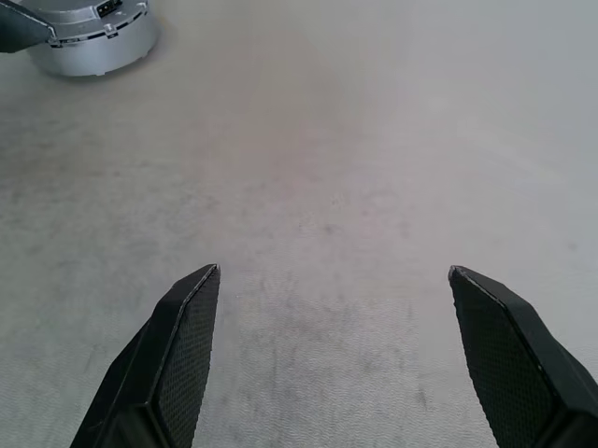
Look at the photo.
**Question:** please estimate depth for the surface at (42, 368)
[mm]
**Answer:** 159 millimetres.

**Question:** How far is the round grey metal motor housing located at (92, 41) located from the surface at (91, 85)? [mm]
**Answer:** 38 millimetres.

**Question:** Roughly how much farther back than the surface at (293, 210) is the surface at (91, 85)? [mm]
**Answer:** 82 millimetres.

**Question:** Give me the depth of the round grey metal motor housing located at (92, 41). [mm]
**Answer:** 262 millimetres.

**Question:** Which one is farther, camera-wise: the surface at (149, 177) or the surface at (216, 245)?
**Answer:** The surface at (149, 177).

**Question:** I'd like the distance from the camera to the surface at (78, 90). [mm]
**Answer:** 285 millimetres.

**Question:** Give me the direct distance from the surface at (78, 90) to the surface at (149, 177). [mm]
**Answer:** 128 millimetres.

